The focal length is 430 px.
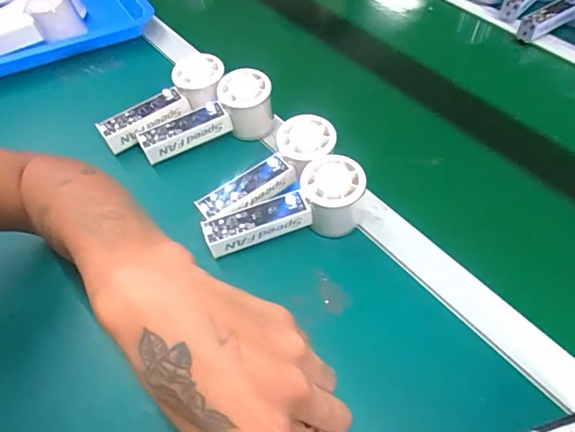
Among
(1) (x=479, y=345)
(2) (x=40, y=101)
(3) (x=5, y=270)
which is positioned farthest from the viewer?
(2) (x=40, y=101)

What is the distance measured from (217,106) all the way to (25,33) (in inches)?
13.04

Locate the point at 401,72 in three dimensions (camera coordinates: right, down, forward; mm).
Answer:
(171, -215, 646)

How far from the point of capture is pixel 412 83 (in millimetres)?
654

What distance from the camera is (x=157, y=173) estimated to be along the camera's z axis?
476mm

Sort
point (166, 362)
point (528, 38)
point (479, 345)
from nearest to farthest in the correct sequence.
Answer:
1. point (166, 362)
2. point (479, 345)
3. point (528, 38)

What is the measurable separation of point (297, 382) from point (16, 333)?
0.906 feet

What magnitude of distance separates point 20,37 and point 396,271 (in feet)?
1.90

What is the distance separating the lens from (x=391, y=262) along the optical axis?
40.2 cm

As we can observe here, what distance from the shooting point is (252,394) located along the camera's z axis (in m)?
0.21

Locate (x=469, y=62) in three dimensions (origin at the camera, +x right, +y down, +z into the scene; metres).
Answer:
(0.328, -0.276, 0.773)

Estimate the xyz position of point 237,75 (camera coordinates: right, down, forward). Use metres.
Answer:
(-0.053, -0.149, 0.458)

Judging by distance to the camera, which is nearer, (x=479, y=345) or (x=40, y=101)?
(x=479, y=345)

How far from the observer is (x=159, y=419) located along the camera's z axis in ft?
1.04

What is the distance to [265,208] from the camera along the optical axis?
0.39 metres

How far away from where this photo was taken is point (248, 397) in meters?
0.21

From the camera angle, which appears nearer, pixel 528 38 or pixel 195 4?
pixel 528 38

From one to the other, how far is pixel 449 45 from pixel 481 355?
611mm

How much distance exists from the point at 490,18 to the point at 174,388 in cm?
73.5

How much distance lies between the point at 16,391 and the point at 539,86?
81.0 cm

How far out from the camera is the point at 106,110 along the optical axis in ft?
1.90

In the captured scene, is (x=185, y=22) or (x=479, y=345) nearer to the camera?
(x=479, y=345)

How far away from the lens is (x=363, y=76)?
0.66 m
